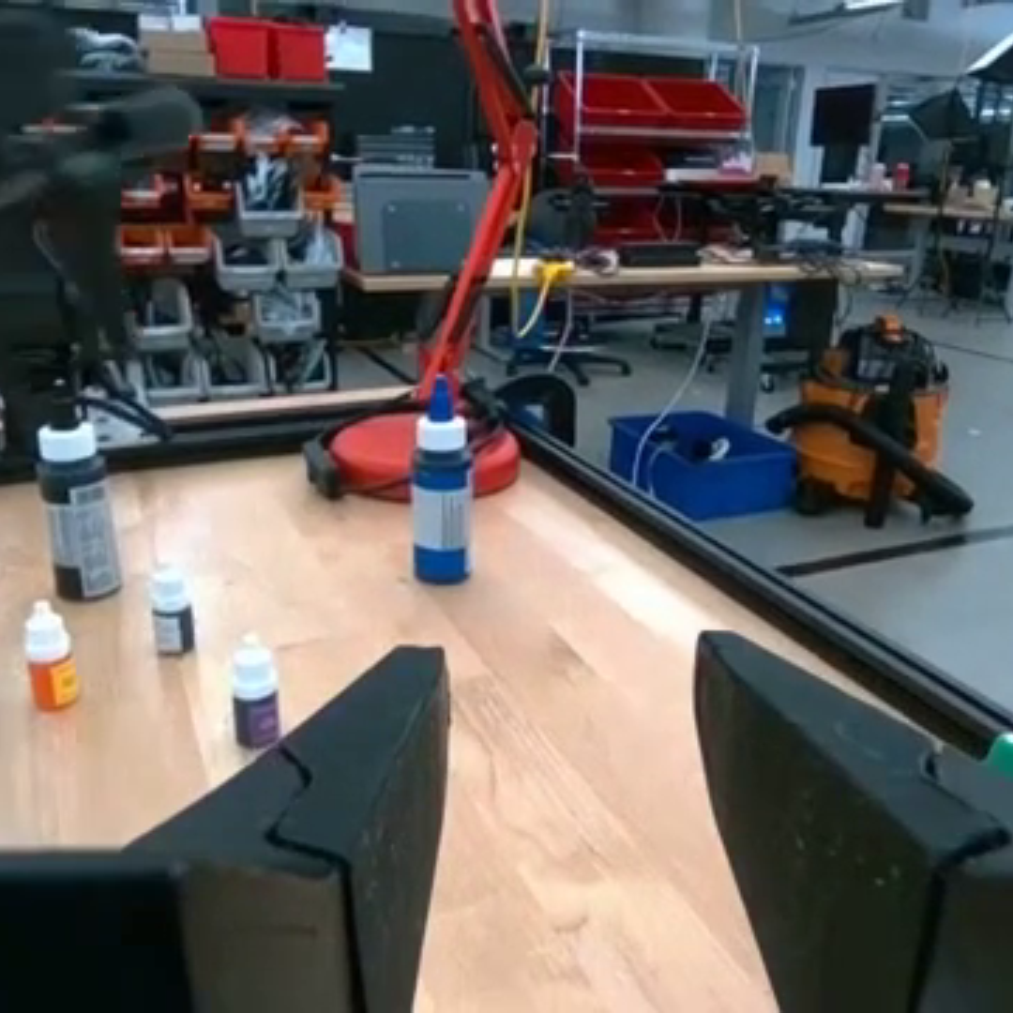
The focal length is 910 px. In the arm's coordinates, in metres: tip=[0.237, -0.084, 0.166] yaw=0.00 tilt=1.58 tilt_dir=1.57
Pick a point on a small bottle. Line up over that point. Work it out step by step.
Small bottle: pixel (46, 634)
Going straight down, the gripper lands: below the picture
Gap right in the picture ≈ -0.202 m
Gap up in the picture ≈ 0.262 m
Picture right, in the arm's axes = (cos(yaw), sin(yaw)) = (cos(0.00), sin(0.00)) = (1.000, 0.000)
Picture up, in the arm's axes = (-sin(yaw), cos(yaw)) = (0.000, 1.000)
Move = gap right × picture right + gap up × picture up = -0.202 × (1.000, 0.000) + 0.262 × (0.000, 1.000) = (-0.202, 0.262) m
Goal = tip + move = (0.237, -0.084) + (-0.202, 0.262) = (0.035, 0.178) m
Distance to move = √((-0.202)² + 0.262²) = 0.331 m
Lined up before moving (within 0.02 m)? 0.331 ≥ 0.02, so no
